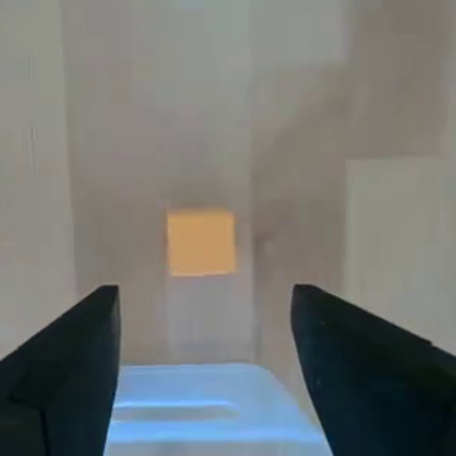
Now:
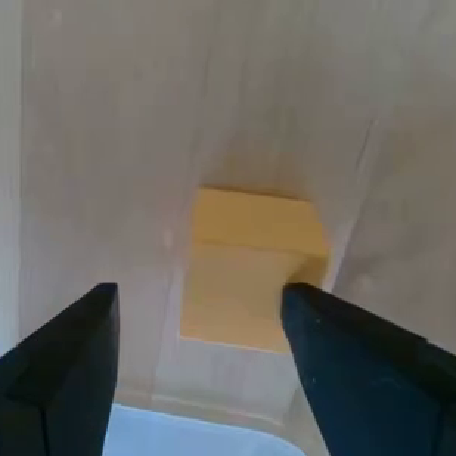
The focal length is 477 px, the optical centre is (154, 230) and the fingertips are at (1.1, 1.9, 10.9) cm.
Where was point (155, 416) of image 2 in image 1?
[163, 369]
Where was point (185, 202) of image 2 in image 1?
[160, 223]
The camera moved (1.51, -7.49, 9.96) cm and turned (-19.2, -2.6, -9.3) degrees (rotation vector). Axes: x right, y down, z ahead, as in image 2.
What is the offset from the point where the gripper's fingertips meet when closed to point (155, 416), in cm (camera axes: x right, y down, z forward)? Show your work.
Match in image 1: (163, 369)
Lens distortion: small
Corrected for the turn = (163, 369) rotated by (19.2, 2.6, 9.3) degrees = (175, 207)
Disparity in y = 207 − 416 = -209 px
Pixels from centre = 207 − 230 = -23 px
Depth = (focal length × move down − pixels from centre × move ahead) / disparity = (477 × (-7.49) − (-23) × 9.96) / (-209) = (-3572.73 − (-229.08)) / (-209) = -3343.65 / (-209) = 16.0 cm
Right of the camera = (x − centre x) × depth / focal length = (155 − 154) × 16.0 / 477 = 0.0 cm
Down from the camera = (y − centre y) × depth / focal length = (416 − 230) × 16.0 / 477 = 6.2 cm
From the fingertips = (right, down, depth) − fingertips = (0.0, 6.2, 16.0) − (1.1, 1.9, 10.9) = (-1.1, 4.3, 5.1) cm
Would the fingertips close on that exact spot? no
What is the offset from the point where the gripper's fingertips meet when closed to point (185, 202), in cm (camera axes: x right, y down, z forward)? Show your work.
Match in image 1: (160, 223)
Lens distortion: small
Corrected for the turn = (160, 223) rotated by (19.2, 2.6, 9.3) degrees = (198, 60)
Disparity in y = 60 − 202 = -142 px
Pixels from centre = 60 − 230 = -170 px
Depth = (focal length × move down − pixels from centre × move ahead) / disparity = (477 × (-7.49) − (-170) × 9.96) / (-142) = (-3572.73 − (-1693.2)) / (-142) = -1879.53 / (-142) = 13.2 cm
Right of the camera = (x − centre x) × depth / focal length = (185 − 154) × 13.2 / 477 = 0.9 cm
Down from the camera = (y − centre y) × depth / focal length = (202 − 230) × 13.2 / 477 = -0.8 cm
From the fingertips = (right, down, depth) − fingertips = (0.9, -0.8, 13.2) − (1.1, 1.9, 10.9) = (-0.2, -2.7, 2.3) cm
Would the fingertips close on that exact spot? no
